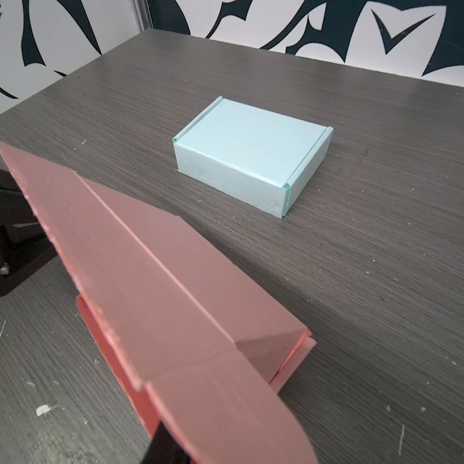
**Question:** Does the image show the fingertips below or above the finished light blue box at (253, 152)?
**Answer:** below

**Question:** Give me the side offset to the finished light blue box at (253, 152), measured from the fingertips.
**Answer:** 2.1 inches right

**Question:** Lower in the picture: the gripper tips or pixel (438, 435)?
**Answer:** pixel (438, 435)

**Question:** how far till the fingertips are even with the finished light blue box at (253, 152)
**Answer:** 8.9 inches

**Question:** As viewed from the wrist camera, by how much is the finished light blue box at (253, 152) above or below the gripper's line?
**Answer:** 1.4 inches up

